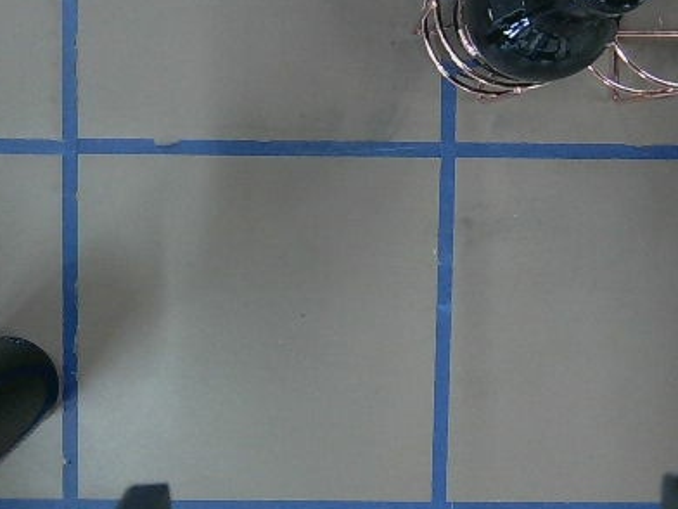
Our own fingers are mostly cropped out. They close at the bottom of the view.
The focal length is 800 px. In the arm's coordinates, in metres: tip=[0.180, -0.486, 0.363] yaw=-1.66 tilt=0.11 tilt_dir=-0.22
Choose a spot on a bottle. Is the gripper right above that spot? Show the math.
Bottle: at (530, 18)
Spot straight below the gripper: (364, 290)
Gap right in the image ≈ 0.067 m
Gap up in the image ≈ 0.134 m
Image right, in the arm's axes = (cos(yaw), sin(yaw)) = (cos(-1.66), sin(-1.66)) = (-0.089, -0.996)
Image up, in the arm's axes = (-sin(yaw), cos(yaw)) = (0.996, -0.089)
Move = gap right * image right + gap up * image up = 0.067 * (-0.089, -0.996) + 0.134 * (0.996, -0.089) = (0.128, -0.079) m
Goal = tip + move = (0.180, -0.486) + (0.128, -0.079) = (0.308, -0.565) m
Distance to move = sqrt(0.128^2 + (-0.079)^2) = 0.150 m
Lined up (within 0.02 m)? 0.150 >= 0.02, so no
